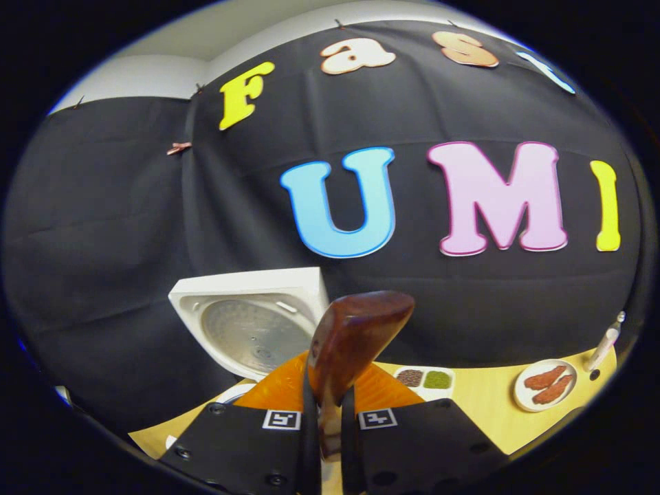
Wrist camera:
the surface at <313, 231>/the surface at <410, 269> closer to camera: The surface at <410, 269>.
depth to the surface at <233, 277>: 10 inches.
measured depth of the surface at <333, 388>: 3 inches.
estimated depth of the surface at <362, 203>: 21 inches.
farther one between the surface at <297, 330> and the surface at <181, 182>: The surface at <181, 182>.
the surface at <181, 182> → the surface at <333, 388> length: 37 inches.
